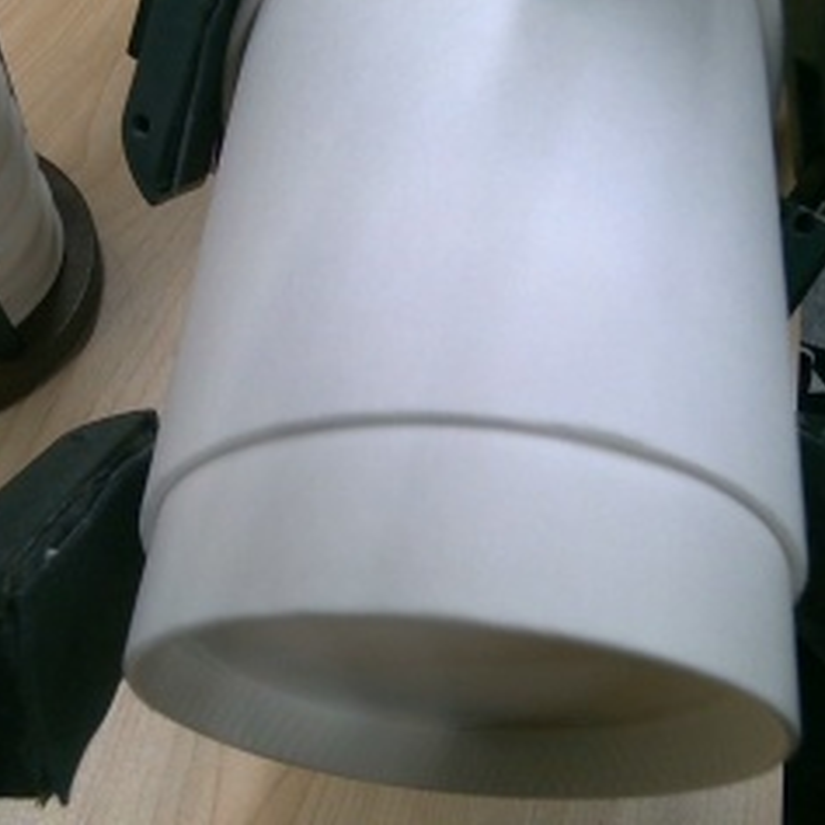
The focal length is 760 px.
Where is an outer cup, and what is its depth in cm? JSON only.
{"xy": [475, 576], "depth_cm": 5.5}
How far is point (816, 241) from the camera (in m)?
0.104
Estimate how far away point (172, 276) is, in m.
0.238
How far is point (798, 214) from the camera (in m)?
0.105
